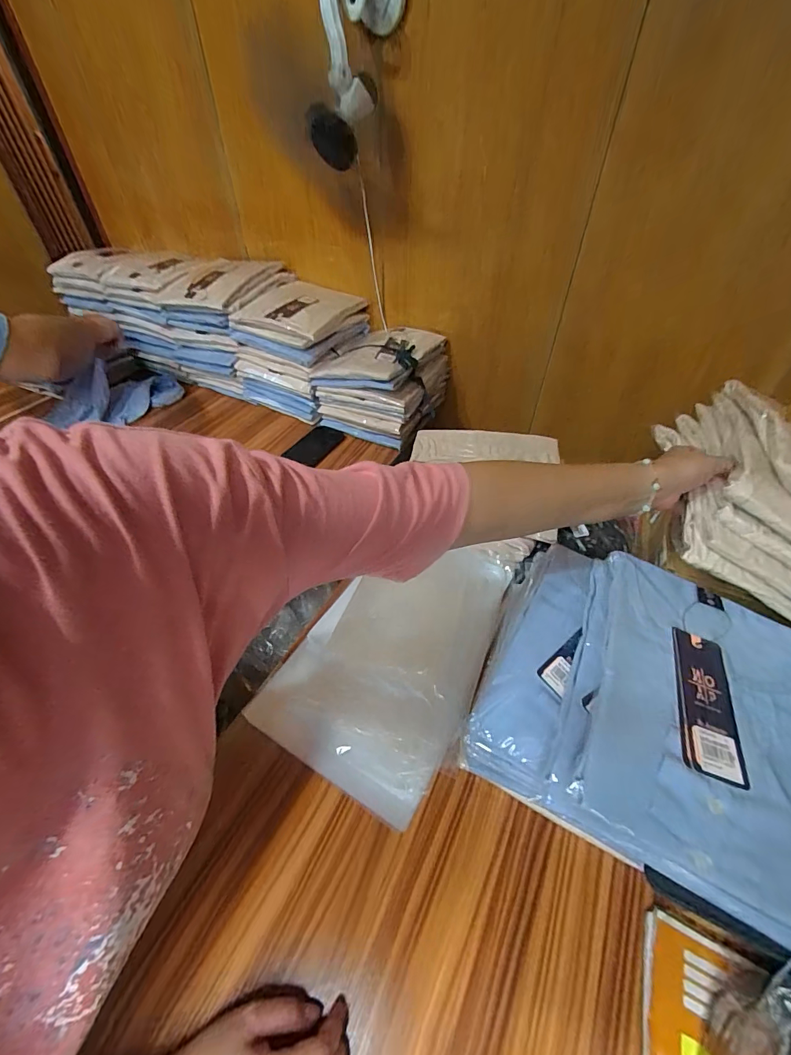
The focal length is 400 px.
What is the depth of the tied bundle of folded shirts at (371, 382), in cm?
93.5
